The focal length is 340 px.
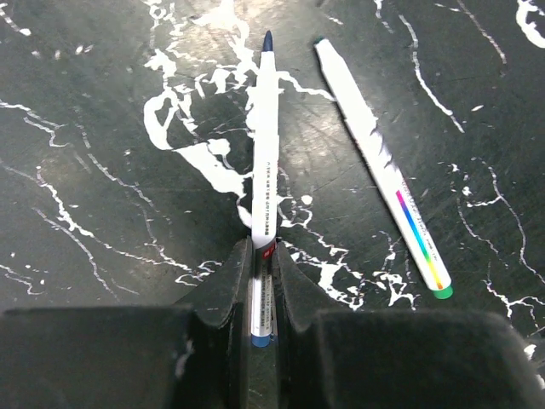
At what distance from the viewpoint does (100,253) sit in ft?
0.476

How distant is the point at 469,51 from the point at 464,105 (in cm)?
2.0

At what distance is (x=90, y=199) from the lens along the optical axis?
13.7 centimetres

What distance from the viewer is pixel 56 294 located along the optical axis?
15.0 centimetres

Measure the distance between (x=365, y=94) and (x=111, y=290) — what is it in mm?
139

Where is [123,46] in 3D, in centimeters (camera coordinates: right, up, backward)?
(-5.1, 5.7, -11.8)

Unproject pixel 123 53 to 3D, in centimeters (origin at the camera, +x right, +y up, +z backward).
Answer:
(-5.1, 5.5, -11.9)

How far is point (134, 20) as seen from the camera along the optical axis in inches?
4.55

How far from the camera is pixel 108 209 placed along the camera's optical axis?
0.138 m

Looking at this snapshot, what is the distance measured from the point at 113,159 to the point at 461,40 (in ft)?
0.468

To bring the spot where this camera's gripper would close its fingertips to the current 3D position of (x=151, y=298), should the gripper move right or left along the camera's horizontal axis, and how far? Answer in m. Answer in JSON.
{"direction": "left", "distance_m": 0.052}

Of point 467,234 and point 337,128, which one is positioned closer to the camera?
point 337,128

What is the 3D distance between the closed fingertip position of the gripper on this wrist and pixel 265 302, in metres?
0.025

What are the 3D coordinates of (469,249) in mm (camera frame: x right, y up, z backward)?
(98, -21, -160)

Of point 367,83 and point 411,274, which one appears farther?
point 411,274

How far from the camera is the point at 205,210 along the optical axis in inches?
5.59

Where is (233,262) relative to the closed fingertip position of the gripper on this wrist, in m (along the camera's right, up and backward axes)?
(-0.009, 0.000, 0.035)

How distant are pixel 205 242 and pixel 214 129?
0.049 meters

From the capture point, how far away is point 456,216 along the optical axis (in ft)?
0.502

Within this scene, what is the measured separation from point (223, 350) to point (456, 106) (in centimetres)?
13.2

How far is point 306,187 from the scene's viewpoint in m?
0.142

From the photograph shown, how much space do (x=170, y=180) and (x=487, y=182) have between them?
0.139m

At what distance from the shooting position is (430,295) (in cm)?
16.7

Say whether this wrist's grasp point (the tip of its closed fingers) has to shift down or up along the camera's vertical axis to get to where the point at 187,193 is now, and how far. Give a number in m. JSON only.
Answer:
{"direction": "up", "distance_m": 0.024}

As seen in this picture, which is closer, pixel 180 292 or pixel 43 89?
pixel 43 89
